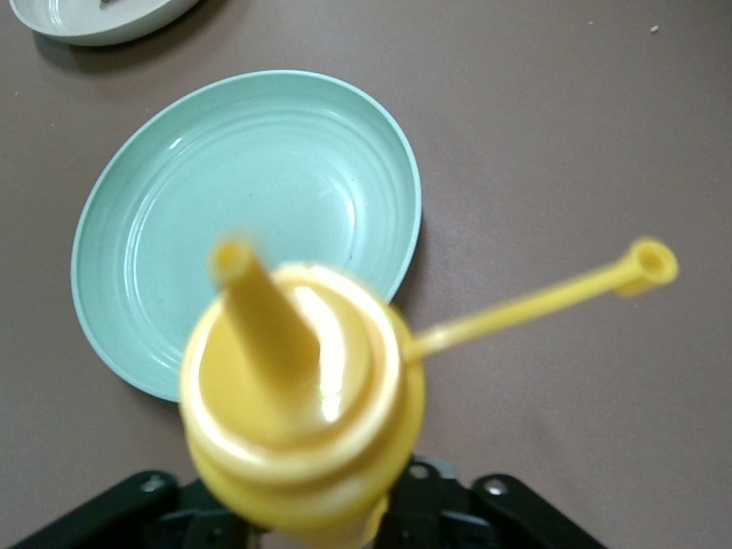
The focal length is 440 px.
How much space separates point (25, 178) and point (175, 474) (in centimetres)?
24.7

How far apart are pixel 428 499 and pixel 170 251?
0.704 ft

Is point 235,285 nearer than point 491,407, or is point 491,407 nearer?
point 235,285

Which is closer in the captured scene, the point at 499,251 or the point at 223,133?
the point at 499,251

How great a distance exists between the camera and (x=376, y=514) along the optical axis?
122 millimetres

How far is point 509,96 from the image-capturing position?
0.864 feet

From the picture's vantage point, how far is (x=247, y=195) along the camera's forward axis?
0.266 metres

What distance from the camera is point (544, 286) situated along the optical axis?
0.218 meters

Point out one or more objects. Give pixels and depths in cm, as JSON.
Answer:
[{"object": "bottle", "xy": [303, 390], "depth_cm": 10.3}]

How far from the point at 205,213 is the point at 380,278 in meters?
0.121

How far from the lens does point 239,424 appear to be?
9.9 centimetres

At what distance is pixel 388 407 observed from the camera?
10.4 cm

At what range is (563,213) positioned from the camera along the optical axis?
0.756ft

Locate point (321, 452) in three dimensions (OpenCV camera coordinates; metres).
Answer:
(-0.010, 0.039, 0.097)

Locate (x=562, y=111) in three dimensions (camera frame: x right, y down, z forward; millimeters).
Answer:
(111, -95, 253)

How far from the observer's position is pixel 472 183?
0.809ft

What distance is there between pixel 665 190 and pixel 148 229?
0.289 m

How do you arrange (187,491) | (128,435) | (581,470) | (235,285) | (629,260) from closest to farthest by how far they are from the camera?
(235,285), (187,491), (581,470), (629,260), (128,435)
